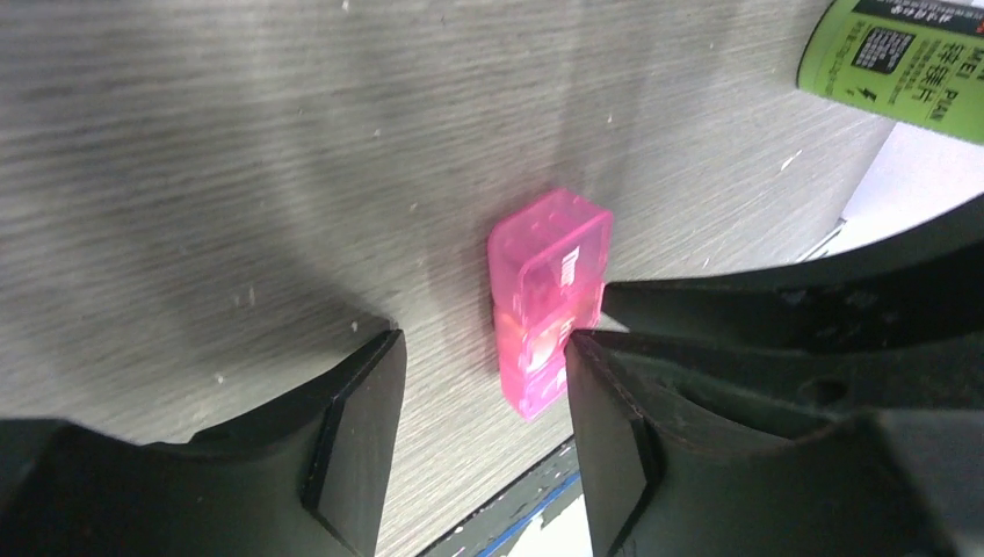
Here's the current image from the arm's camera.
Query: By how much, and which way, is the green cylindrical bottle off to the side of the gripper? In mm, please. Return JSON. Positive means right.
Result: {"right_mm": 176}
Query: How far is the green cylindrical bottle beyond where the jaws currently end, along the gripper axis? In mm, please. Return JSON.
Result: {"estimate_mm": 128}
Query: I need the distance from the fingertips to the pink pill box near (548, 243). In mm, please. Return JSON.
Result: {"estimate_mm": 36}
